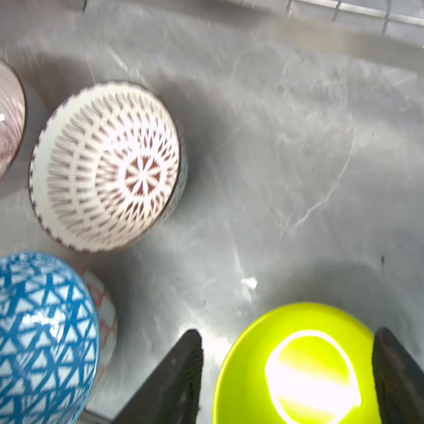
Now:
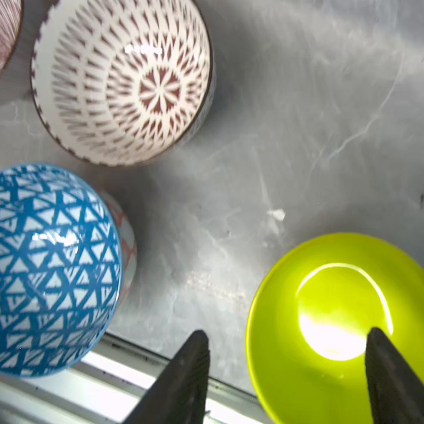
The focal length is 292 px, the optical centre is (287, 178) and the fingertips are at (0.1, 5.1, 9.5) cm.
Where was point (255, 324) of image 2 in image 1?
[223, 396]
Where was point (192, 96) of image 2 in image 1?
[170, 179]
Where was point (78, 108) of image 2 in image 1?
[69, 198]
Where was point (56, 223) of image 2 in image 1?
[45, 302]
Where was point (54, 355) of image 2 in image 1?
out of view
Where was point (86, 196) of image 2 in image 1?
[73, 277]
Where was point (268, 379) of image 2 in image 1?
out of view
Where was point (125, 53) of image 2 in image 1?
[113, 146]
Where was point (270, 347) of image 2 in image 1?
[242, 421]
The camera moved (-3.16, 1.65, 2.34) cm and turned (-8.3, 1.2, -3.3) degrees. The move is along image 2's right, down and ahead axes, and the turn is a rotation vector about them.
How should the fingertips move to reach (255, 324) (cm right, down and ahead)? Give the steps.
Same point in image 1: (223, 396)
Lens distortion: small
Without the rotation = (223, 396) rotated by (8.3, -1.2, 3.3) degrees = (212, 333)
Shift in x = 212 - 255 = -43 px
Pixels from centre = 212 - 287 = -75 px
Depth = (focal length * move right - pixels from centre * move ahead) / shift = (292 * (-3.16) - (-75) * 2.34) / (-43) = (-922.72 - (-175.5)) / (-43) = -747.22 / (-43) = 17.4 cm
Right of the camera ~ -1.9 cm
Down from the camera ~ 8.1 cm
Offset = (right, down, depth) - fingertips = (-1.9, 8.1, 17.4) - (0.1, 5.1, 9.5) = (-2.0, 3.0, 7.9) cm
Between the fingers? no
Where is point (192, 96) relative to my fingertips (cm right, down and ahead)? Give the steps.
Same point in image 1: (170, 179)
Lens distortion: small, but non-square pixels can throw off triangulation
Estimated depth ~ 21.6 cm
Right of the camera ~ -7.0 cm
Down from the camera ~ -5.7 cm
Offset = (right, down, depth) - fingertips = (-7.0, -5.7, 21.6) - (0.1, 5.1, 9.5) = (-7.1, -10.8, 12.1) cm
Between the fingers? no
